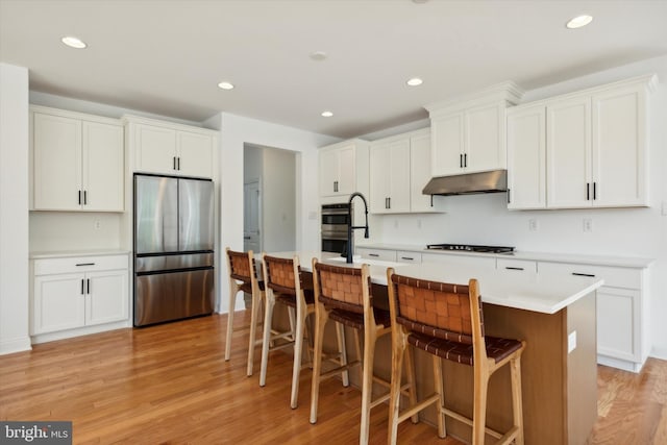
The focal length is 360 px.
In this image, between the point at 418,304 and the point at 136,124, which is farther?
the point at 136,124

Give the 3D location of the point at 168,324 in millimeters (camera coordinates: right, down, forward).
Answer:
(-1912, 1182, 4117)

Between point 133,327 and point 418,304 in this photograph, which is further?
point 133,327

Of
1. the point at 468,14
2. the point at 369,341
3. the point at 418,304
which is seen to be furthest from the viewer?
the point at 468,14

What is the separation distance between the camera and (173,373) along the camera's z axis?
2771 millimetres

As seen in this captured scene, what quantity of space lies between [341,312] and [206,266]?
286 cm

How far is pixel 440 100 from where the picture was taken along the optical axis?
4086 mm

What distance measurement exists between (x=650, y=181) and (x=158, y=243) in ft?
16.0

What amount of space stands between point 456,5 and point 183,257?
3.72m

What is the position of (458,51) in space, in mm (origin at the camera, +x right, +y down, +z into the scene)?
(1033, -1417, 2949)

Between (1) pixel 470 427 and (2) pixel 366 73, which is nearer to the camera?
(1) pixel 470 427

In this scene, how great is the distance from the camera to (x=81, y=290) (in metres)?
3.70

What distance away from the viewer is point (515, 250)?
3885 mm

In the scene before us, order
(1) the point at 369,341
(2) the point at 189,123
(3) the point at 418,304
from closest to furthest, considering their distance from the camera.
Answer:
(3) the point at 418,304 < (1) the point at 369,341 < (2) the point at 189,123

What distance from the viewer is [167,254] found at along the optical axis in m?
4.14

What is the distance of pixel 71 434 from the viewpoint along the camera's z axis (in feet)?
6.46

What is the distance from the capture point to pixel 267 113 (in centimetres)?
461

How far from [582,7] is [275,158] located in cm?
548

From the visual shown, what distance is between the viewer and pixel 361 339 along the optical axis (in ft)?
8.04

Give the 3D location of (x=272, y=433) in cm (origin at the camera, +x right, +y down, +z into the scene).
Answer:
(-34, 118, 199)

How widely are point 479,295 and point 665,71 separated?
10.6ft

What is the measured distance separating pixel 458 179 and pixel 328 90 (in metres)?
1.73

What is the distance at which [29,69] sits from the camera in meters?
3.29
